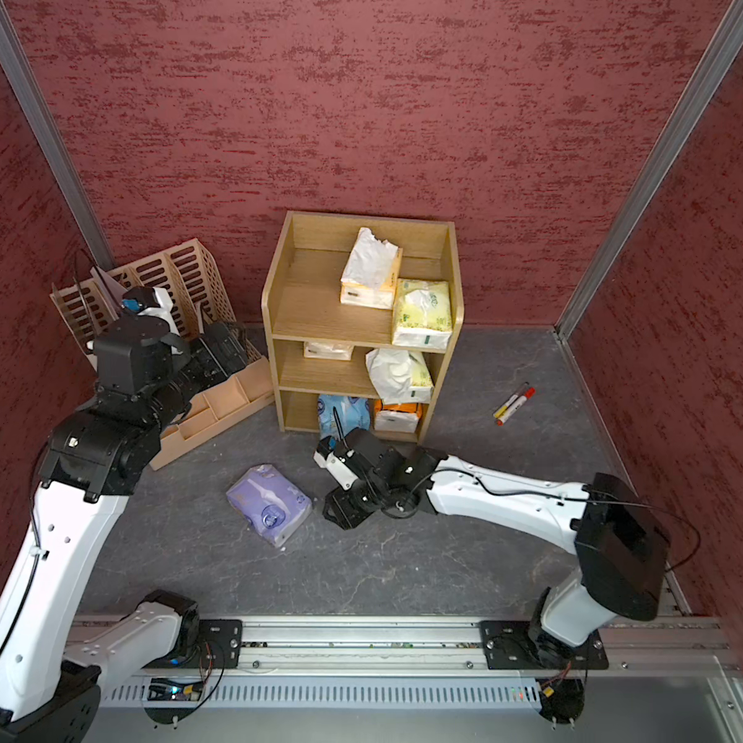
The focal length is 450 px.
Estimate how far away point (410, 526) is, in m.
0.891
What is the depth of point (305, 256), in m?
0.919
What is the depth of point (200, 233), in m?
1.048
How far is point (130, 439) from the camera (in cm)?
41.9
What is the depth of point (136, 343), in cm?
42.0
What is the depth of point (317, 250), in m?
0.923
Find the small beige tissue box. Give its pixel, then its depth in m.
(330, 351), 0.907 m
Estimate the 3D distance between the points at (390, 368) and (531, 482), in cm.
36.9
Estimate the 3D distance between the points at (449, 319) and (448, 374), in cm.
11.5
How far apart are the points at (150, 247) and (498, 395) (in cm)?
91.6
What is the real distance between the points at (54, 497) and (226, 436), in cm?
62.2
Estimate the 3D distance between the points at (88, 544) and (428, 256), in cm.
76.1
